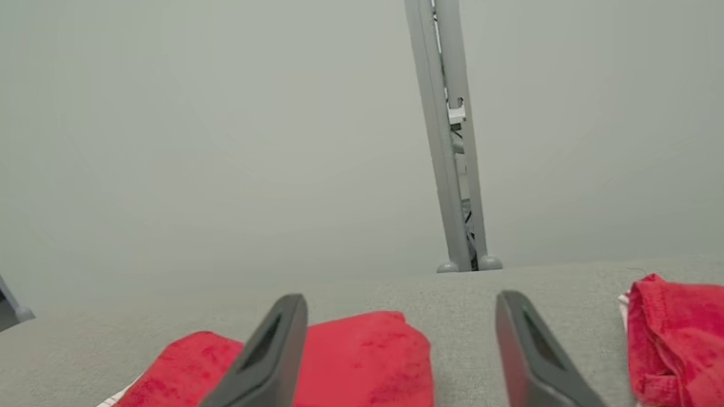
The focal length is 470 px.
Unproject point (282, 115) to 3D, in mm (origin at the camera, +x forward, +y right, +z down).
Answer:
(774, -124, -136)

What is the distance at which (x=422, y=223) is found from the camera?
2.552 ft

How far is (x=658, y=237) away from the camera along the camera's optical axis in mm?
693

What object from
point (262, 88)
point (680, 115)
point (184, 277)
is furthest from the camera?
point (184, 277)

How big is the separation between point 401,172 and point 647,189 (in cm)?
37.0

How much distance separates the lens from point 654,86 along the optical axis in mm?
628

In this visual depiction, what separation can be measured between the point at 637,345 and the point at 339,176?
56.2 cm

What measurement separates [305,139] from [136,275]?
1.579ft

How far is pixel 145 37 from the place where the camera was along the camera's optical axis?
78.3cm

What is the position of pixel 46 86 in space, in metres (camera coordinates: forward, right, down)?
(0.858, -0.535, -0.197)

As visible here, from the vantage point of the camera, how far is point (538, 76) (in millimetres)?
667

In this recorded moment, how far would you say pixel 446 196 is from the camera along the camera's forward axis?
75.8 centimetres

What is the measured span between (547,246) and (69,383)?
2.182ft

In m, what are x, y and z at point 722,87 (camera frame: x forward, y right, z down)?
(0.604, 0.478, -0.157)

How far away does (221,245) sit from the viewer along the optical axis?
2.924 feet

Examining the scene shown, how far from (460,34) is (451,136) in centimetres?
14.1

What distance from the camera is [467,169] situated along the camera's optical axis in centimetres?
74.1

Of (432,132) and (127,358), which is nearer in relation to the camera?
(127,358)

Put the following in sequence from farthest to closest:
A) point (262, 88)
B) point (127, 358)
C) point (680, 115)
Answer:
1. point (262, 88)
2. point (680, 115)
3. point (127, 358)

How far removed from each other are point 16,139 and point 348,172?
0.629 meters

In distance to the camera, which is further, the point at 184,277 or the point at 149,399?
the point at 184,277

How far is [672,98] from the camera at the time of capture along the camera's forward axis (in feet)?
2.054

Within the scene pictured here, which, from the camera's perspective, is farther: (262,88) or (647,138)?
(262,88)
